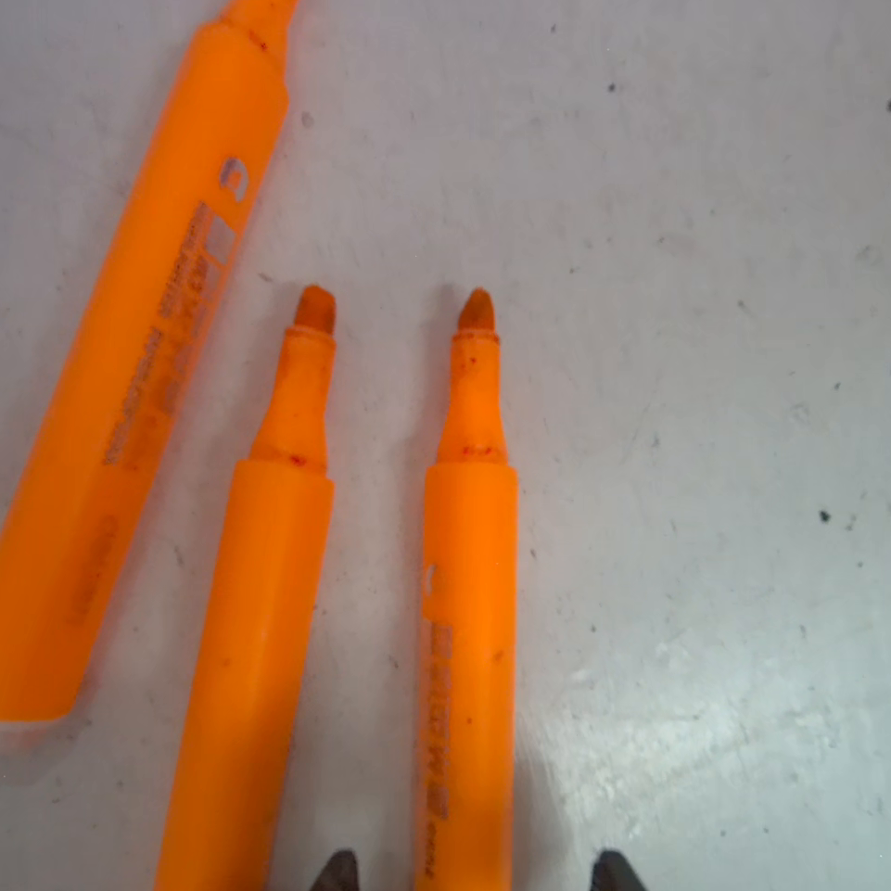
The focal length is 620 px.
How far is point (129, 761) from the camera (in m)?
0.096
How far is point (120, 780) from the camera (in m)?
0.096
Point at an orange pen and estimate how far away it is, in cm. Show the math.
Position in the image: (472, 484)
Opposite edges: (423, 696), (512, 698)
Size in pixels = sqrt((512 - 423)**2 + (698 - 696)**2) = 89 px
Real size ~ 1.3 cm
Depth = focal length * real size / size in pixels = 620 * 1.3 / 89 = 9.1 cm
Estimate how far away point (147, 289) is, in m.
0.085
